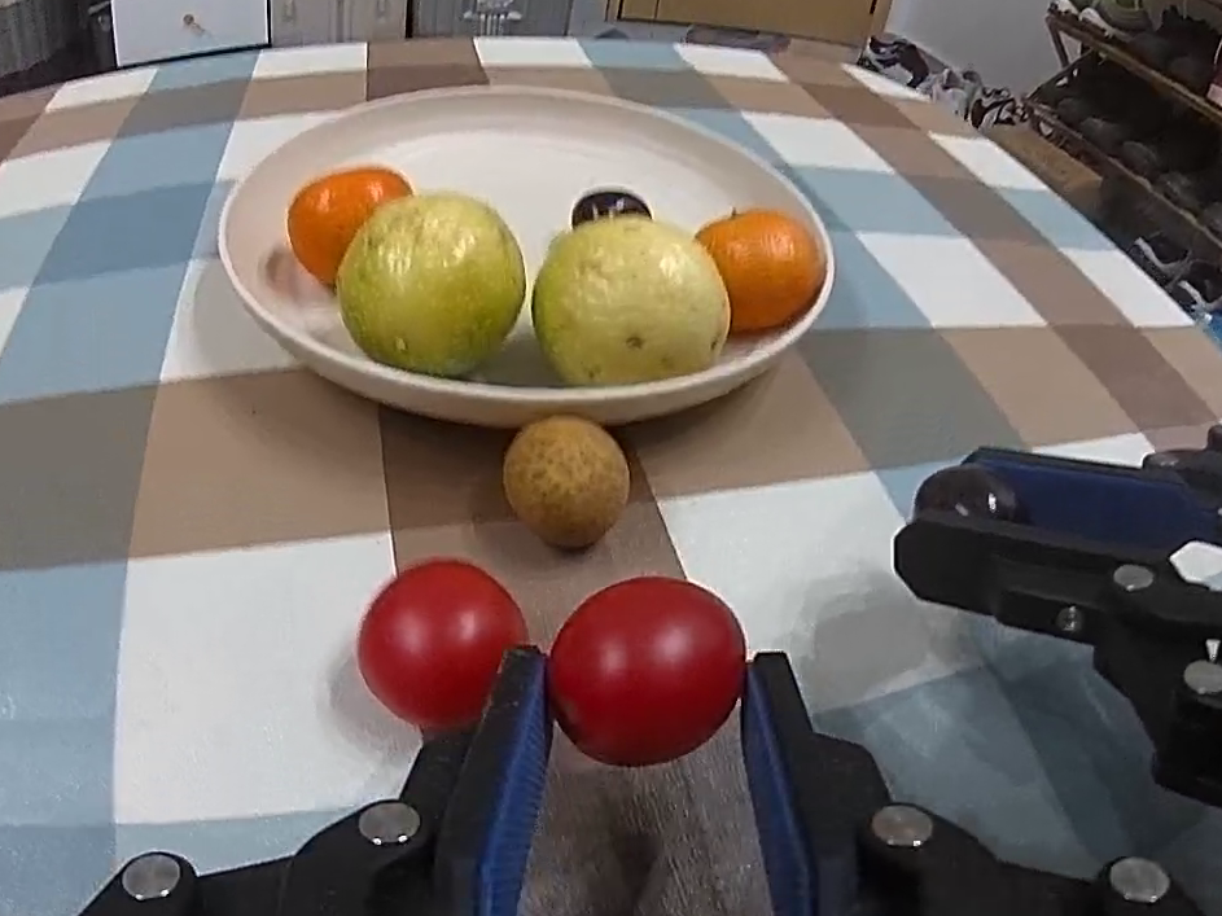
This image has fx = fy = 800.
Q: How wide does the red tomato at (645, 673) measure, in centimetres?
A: 2.9 cm.
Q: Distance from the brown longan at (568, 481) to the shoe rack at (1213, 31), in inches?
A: 65.7 in.
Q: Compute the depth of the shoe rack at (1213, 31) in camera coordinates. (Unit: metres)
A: 1.078 m.
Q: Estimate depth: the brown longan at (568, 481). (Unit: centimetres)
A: 16.9 cm.
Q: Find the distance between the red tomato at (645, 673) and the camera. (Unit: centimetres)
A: 11.0 cm.
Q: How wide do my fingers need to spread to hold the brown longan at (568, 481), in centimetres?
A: 3.0 cm.
